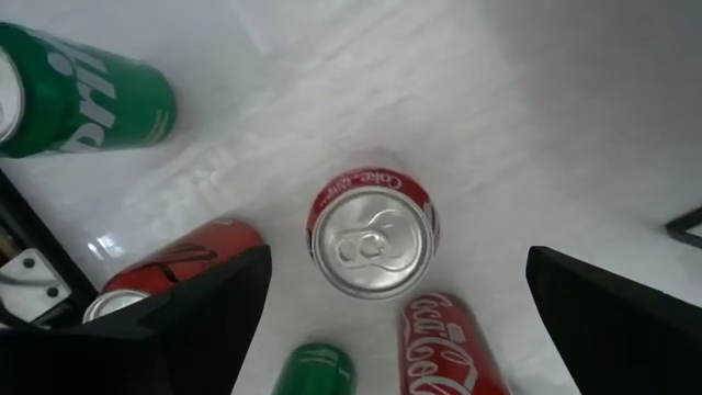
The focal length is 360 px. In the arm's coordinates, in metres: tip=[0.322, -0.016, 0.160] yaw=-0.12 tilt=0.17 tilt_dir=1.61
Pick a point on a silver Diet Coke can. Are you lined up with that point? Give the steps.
Silver Diet Coke can: at (371, 219)
Spot straight below the gripper: (380, 224)
Gap right in the image: about -0.004 m
Gap up in the image: about 0.002 m
Image right, in the arm's axes = (cos(yaw), sin(yaw)) = (cos(-0.12), sin(-0.12)) = (0.993, -0.120)
Image up, in the arm's axes = (-sin(yaw), cos(yaw)) = (0.120, 0.993)
Move = gap right * image right + gap up * image up = -0.004 * (0.993, -0.120) + 0.002 * (0.120, 0.993) = (-0.004, 0.002) m
New position = tip + move = (0.322, -0.016) + (-0.004, 0.002) = (0.318, -0.014) m
Distance to move = sqrt((-0.004)^2 + 0.002^2) = 0.004 m
Lined up (within 0.02 m)? 0.004 < 0.02, so yes
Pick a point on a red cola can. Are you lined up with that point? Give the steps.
Red cola can: at (203, 250)
Spot straight below the gripper: (380, 224)
Gap right in the image: about -0.105 m
Gap up in the image: about -0.028 m
Image right, in the arm's axes = (cos(yaw), sin(yaw)) = (cos(-0.12), sin(-0.12)) = (0.993, -0.120)
Image up, in the arm's axes = (-sin(yaw), cos(yaw)) = (0.120, 0.993)
Move = gap right * image right + gap up * image up = -0.105 * (0.993, -0.120) + (-0.028) * (0.120, 0.993) = (-0.108, -0.015) m
New position = tip + move = (0.322, -0.016) + (-0.108, -0.015) = (0.214, -0.031) m
Distance to move = sqrt((-0.108)^2 + (-0.015)^2) = 0.109 m
Lined up (within 0.02 m)? 0.109 >= 0.02, so no
